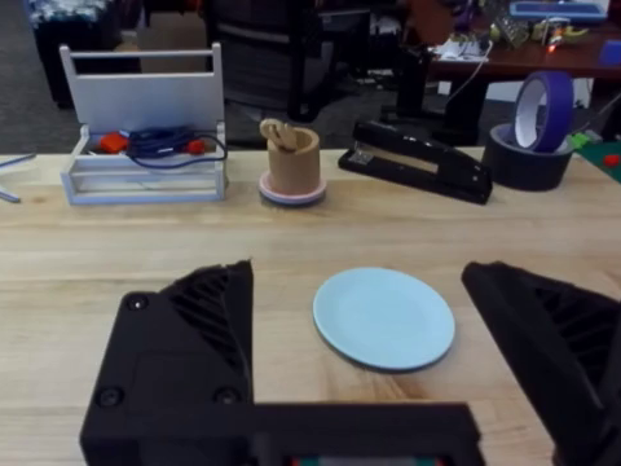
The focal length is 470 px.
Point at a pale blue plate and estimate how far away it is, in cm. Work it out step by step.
Pixel: (383, 319)
Opposite edges: (315, 319), (453, 319)
Size in pixels = 453 - 315 = 138 px
Actual size ≈ 11.3 cm
Depth = focal length * actual size / size in pixels = 470 * 11.3 / 138 = 38.5 cm
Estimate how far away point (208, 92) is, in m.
0.579
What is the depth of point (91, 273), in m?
0.453
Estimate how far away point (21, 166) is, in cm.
63.3
